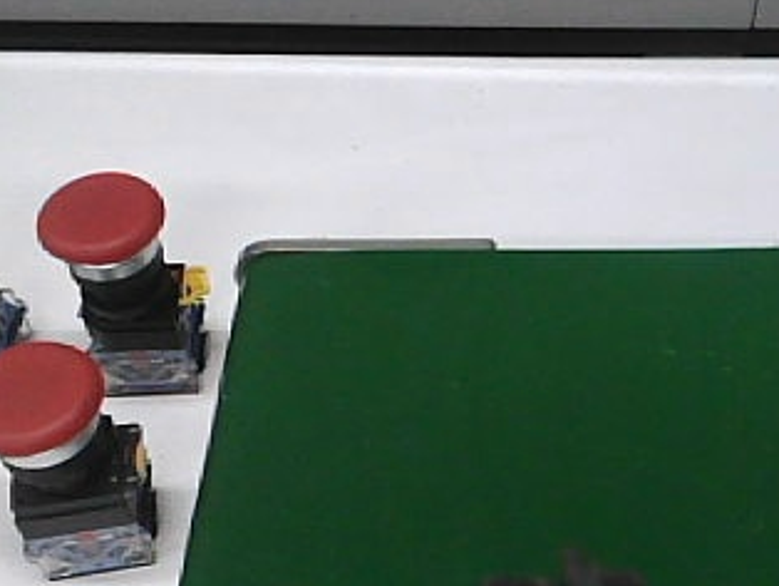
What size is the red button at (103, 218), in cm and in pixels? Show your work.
Physical size ≈ 3.7 cm
Edge pixels: (38, 218), (162, 218)
Size in pixels = 162 − 38 = 124 px
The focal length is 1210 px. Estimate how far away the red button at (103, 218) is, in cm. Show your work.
Distance = focal length × physical size ÷ size in pixels = 1210 × 3.7 ÷ 124 = 36.1 cm
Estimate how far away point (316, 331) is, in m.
0.35
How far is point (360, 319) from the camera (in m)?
0.36
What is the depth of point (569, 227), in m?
0.48
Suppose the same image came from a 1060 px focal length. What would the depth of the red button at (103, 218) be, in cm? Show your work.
Distance = focal length × physical size ÷ size in pixels = 1060 × 3.7 ÷ 124 = 31.6 cm
